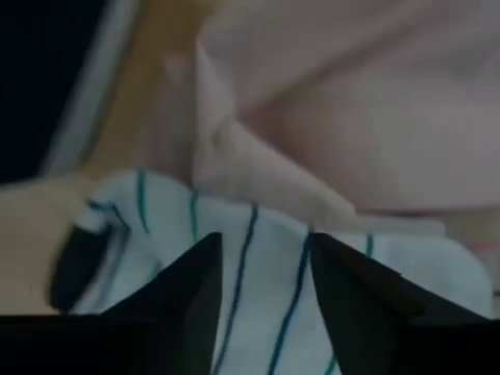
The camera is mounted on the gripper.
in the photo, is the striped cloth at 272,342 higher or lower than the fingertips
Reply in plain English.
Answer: The striped cloth at 272,342 is lower in the photo.
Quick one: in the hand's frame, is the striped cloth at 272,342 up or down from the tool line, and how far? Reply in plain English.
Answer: For the arm to point straight at the striped cloth at 272,342, its up/down shift in the gripper's frame is 0.049 m down.
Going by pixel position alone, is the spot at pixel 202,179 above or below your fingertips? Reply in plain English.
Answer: In the photo, the spot at pixel 202,179 is above the fingertips.
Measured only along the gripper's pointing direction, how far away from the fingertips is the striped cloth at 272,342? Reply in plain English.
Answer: Only counting the approach direction, the striped cloth at 272,342 is forward of the fingertip plane by 0.009 m.
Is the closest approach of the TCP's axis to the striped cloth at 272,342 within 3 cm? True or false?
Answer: false
